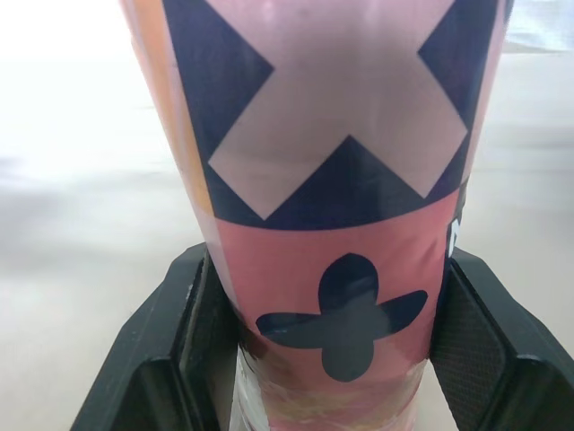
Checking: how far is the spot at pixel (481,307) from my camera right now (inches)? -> 2.5 inches
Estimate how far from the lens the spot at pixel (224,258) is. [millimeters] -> 61 millimeters
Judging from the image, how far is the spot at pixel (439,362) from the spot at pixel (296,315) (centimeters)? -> 3.7 centimeters
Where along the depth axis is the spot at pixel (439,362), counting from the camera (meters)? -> 0.075 meters
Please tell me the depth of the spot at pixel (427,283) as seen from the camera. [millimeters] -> 63 millimeters
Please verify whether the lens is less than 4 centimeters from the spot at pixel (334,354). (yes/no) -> No
